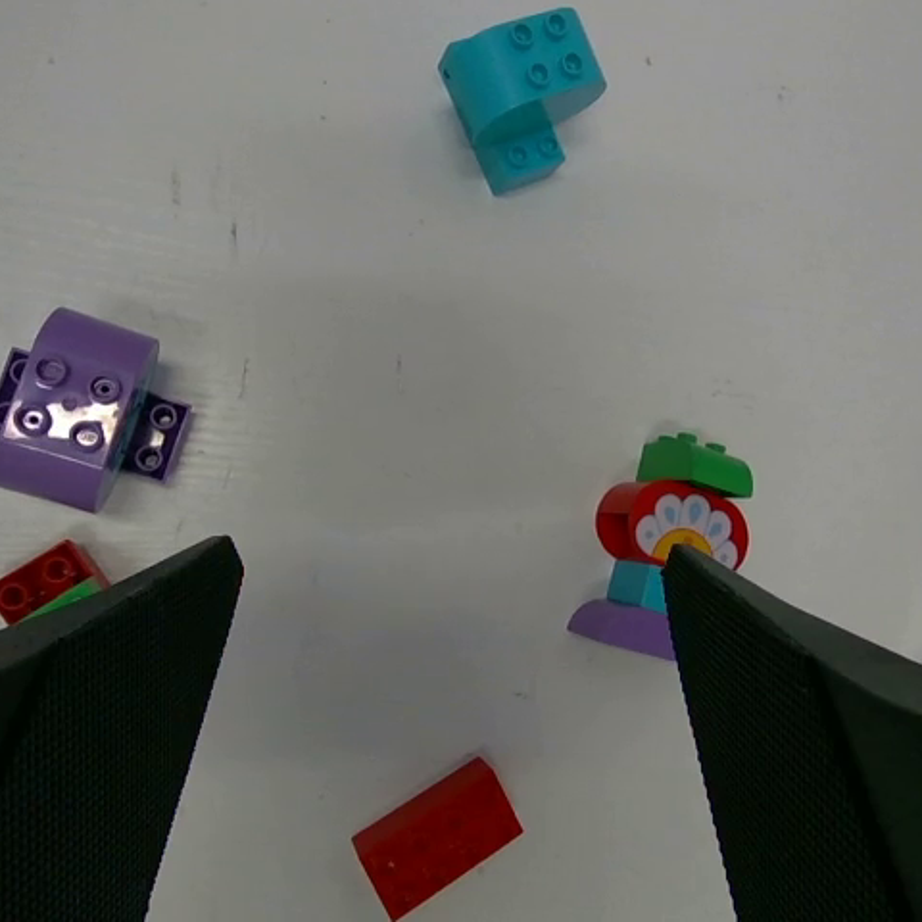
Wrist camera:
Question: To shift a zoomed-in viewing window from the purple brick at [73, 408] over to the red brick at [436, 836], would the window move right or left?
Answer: right

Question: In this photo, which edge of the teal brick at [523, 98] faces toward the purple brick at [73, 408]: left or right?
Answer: left

